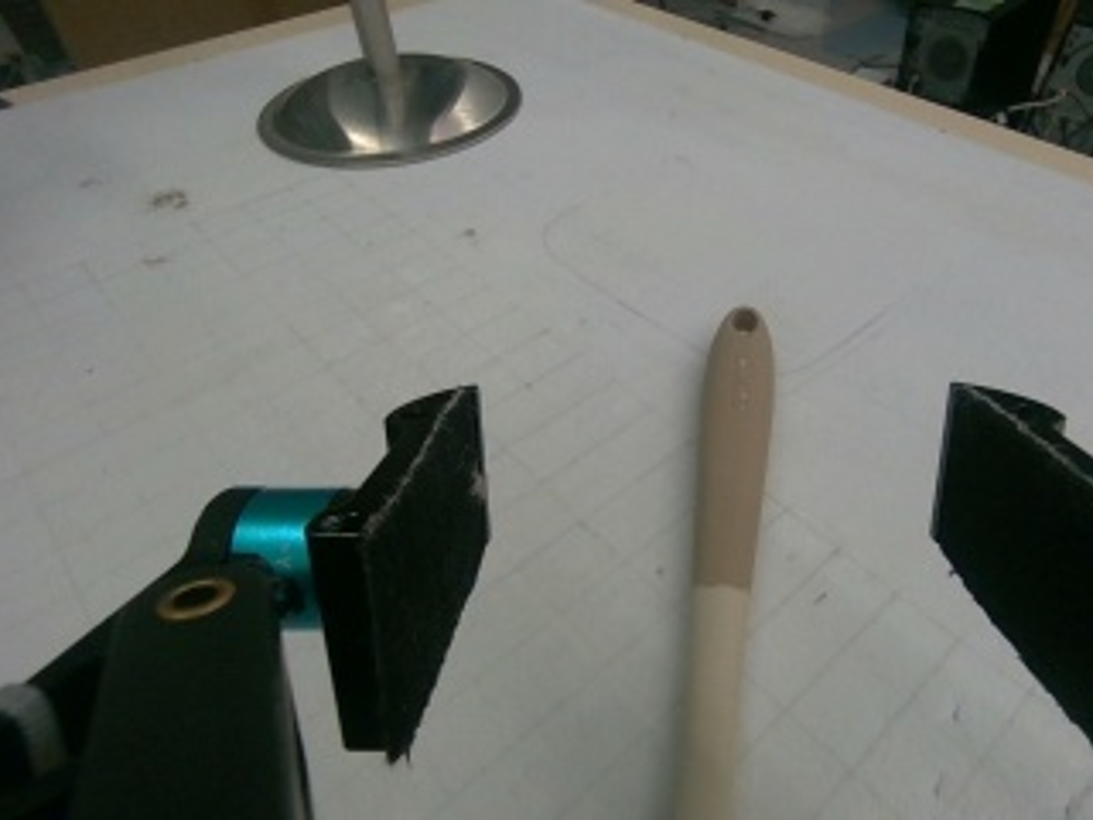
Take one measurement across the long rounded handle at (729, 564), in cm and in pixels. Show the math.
Actual size ≈ 1.6 cm
Endpoints: (695, 562), (752, 566)
Size in pixels = √((752 − 695)² + (566 − 562)²) = 57 px
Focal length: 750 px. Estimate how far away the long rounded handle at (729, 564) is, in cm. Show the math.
Distance = focal length × actual size / size in pixels = 750 × 1.6 / 57 = 21.1 cm
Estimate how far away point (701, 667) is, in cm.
18.5
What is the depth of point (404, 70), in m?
0.431
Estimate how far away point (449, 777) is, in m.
0.170
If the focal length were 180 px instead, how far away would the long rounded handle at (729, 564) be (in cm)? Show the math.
Distance = focal length × actual size / size in pixels = 180 × 1.6 / 57 = 5.1 cm
